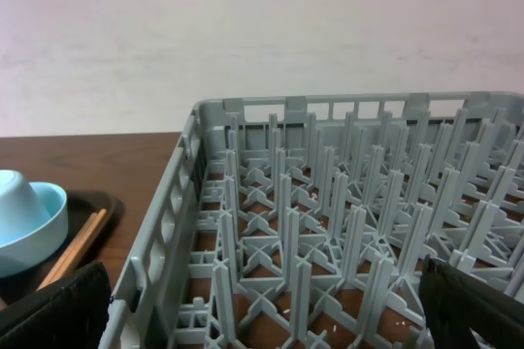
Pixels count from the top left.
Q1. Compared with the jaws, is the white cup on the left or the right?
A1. The white cup is positioned to the gripper's left.

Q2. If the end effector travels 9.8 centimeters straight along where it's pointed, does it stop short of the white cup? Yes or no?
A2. Yes.

